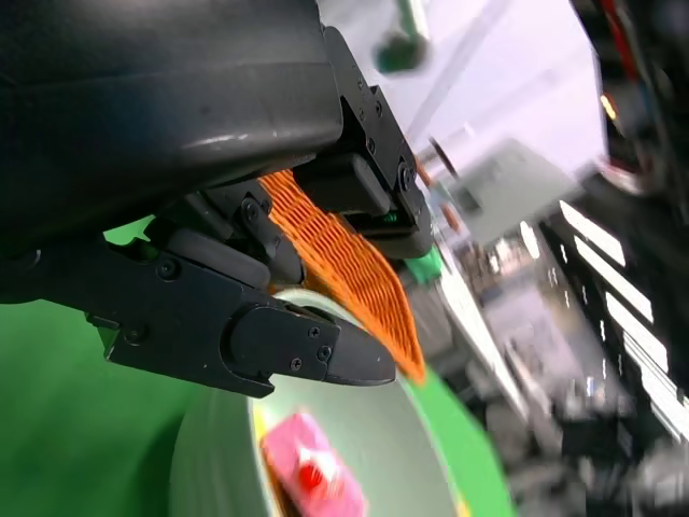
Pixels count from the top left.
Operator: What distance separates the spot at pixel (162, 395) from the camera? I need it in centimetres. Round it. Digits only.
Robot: 25
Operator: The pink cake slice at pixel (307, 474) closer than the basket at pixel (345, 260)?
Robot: yes
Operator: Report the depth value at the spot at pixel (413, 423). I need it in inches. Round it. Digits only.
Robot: 12
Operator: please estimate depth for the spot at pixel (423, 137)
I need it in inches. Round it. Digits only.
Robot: 74
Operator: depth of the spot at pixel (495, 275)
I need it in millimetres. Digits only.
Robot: 4665
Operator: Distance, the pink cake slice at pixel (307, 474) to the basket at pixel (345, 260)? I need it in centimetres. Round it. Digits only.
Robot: 30
